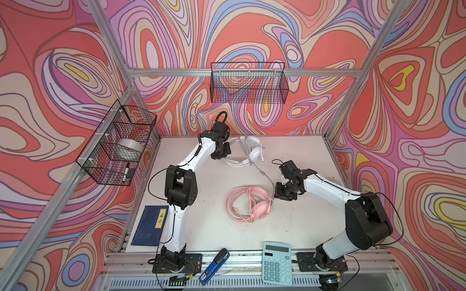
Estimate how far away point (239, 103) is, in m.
1.111
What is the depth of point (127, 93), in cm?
91.0
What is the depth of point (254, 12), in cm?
76.8
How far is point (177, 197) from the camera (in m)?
0.579
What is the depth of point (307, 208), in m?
0.903
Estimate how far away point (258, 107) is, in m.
1.130
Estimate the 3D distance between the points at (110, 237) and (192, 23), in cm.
101.8
